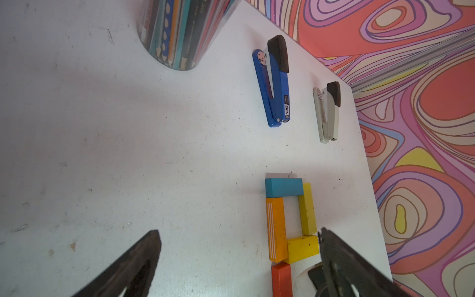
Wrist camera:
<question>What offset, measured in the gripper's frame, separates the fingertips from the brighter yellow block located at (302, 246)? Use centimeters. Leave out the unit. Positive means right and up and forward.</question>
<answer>[11, -18, 12]</answer>
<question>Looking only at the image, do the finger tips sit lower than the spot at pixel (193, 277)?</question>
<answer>no</answer>
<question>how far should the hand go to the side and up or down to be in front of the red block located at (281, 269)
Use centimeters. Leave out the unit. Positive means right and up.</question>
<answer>[6, -18]</answer>
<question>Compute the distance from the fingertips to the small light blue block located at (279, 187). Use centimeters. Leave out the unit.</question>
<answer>19</answer>
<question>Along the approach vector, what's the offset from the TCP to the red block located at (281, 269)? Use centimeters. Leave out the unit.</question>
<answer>8</answer>
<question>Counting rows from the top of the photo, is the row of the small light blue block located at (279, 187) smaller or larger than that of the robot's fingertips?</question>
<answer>smaller</answer>
